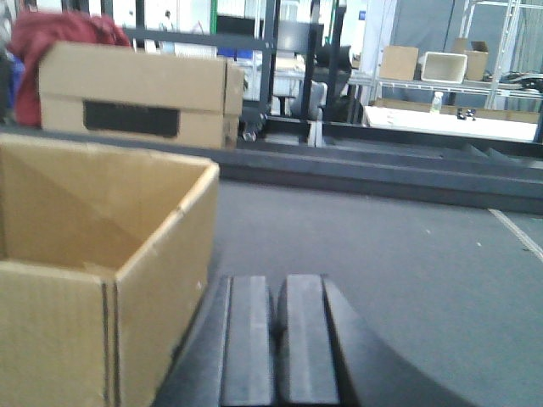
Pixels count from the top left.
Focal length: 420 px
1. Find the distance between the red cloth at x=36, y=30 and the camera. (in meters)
1.086 meters
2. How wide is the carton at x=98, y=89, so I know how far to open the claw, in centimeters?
21.2 centimeters
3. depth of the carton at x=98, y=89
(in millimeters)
1064 millimeters
